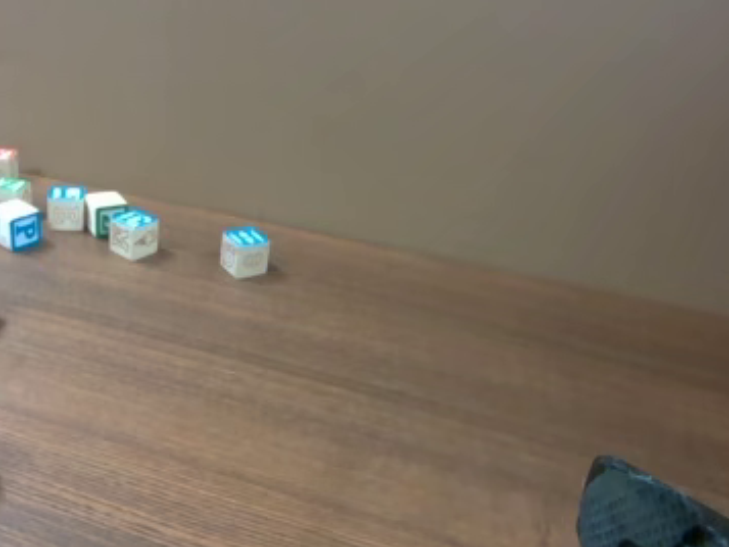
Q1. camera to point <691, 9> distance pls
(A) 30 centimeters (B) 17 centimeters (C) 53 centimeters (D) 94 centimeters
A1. C

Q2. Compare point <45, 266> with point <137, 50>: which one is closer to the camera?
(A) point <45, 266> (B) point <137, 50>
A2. A

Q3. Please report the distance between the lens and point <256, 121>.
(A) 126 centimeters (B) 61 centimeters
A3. B

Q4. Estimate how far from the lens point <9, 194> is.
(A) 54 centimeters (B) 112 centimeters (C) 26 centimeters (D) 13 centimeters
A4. A

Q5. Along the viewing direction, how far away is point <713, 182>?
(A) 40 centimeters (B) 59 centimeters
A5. B

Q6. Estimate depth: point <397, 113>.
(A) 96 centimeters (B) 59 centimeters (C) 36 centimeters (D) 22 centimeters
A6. B

